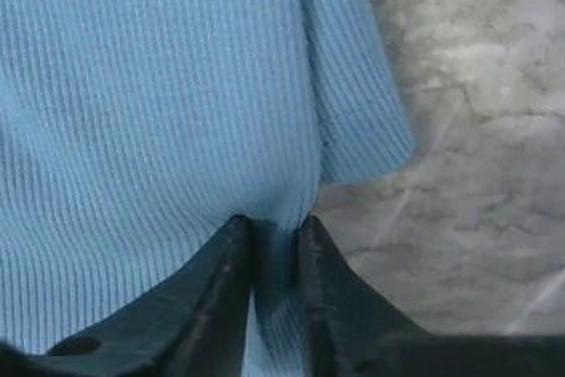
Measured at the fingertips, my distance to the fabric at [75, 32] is 2.5 inches.
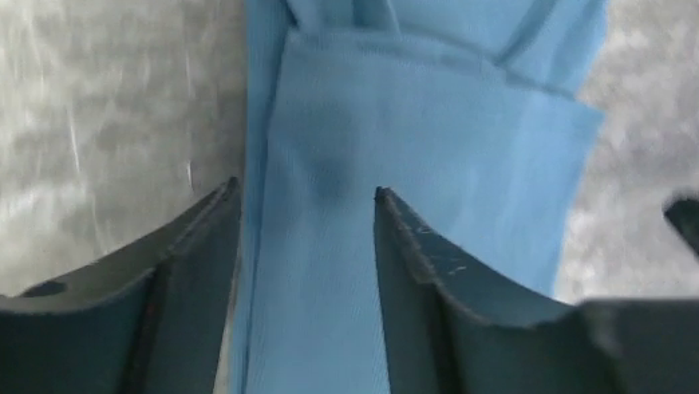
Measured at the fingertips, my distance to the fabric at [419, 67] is 3.0 inches.
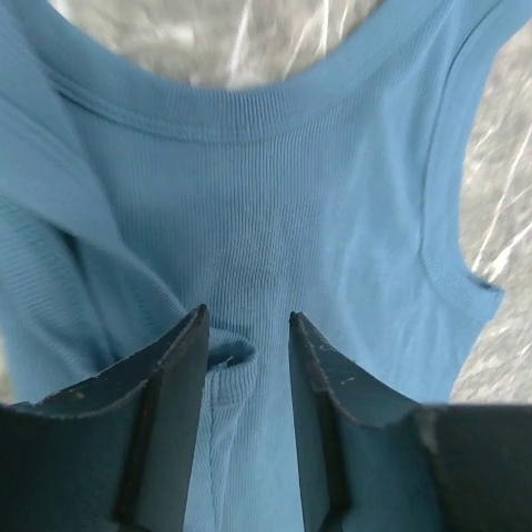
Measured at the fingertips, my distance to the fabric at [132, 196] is 2.4 inches.
